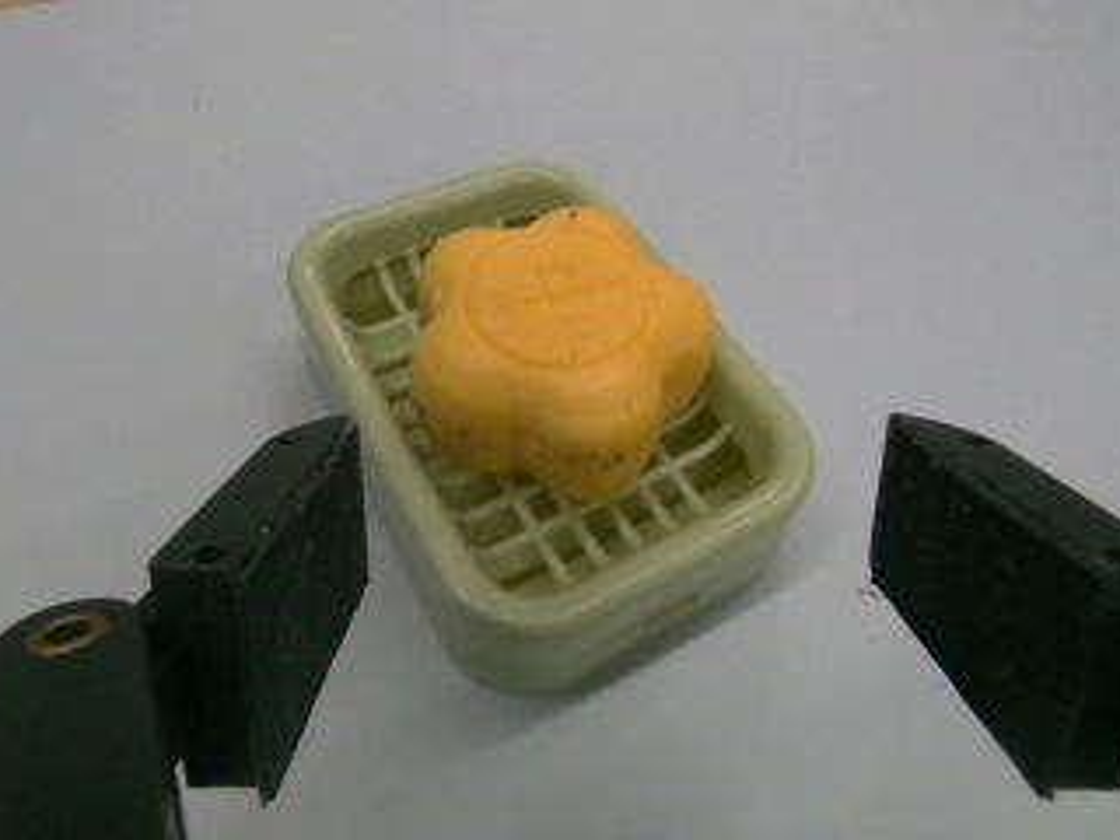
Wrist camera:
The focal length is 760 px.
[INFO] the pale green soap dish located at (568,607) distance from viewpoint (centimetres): 13.8
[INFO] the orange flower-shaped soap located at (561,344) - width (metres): 0.061
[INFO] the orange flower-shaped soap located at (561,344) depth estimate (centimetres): 14.5
